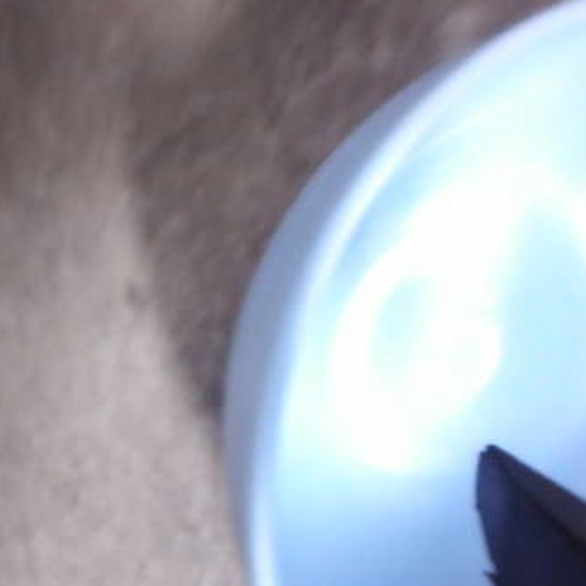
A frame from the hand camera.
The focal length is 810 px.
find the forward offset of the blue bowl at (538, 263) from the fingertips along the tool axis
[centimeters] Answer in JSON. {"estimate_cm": 5.4}
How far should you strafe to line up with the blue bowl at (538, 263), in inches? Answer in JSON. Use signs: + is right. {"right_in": 2.4}
